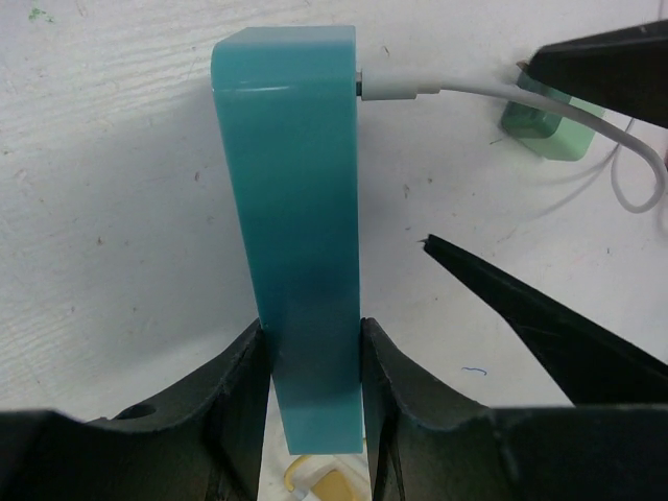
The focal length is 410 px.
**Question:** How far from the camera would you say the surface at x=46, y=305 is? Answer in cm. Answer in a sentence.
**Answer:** The surface at x=46, y=305 sits 15.3 cm from the camera.

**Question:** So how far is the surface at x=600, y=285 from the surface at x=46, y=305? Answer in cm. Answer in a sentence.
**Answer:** Taking depth into account, the surface at x=600, y=285 and the surface at x=46, y=305 are 33.8 cm apart.

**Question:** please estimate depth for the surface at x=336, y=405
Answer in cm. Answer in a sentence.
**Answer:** From where the picture was taken, the surface at x=336, y=405 is about 14.7 cm away.

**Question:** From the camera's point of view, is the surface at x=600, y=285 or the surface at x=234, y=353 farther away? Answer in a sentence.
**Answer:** In terms of distance to the camera, between the surface at x=234, y=353 and the surface at x=600, y=285 the larger belongs to the surface at x=600, y=285.

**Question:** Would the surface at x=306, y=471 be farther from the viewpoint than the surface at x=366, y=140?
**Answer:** yes

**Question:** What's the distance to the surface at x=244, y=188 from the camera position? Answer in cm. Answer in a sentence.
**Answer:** Measured from the camera, the surface at x=244, y=188 is 9.9 cm away.

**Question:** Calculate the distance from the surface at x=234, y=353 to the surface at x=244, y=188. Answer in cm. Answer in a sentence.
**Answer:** The direct distance between the surface at x=234, y=353 and the surface at x=244, y=188 works out to 4.3 cm.

